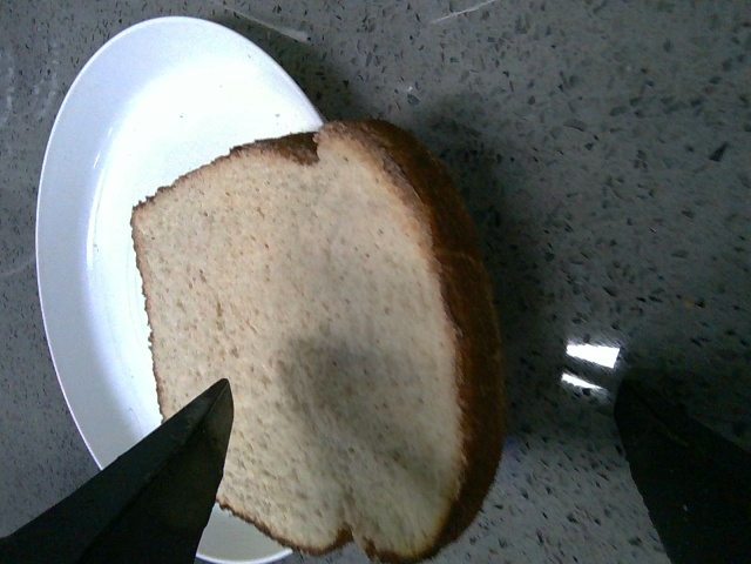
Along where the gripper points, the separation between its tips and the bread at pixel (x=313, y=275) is 1.6 cm.
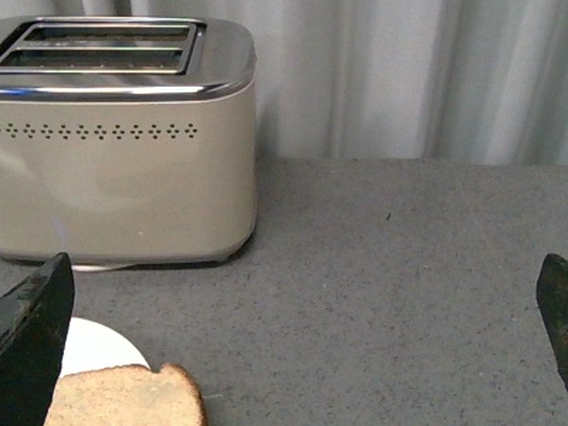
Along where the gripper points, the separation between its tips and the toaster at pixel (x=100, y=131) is 28.8 cm.
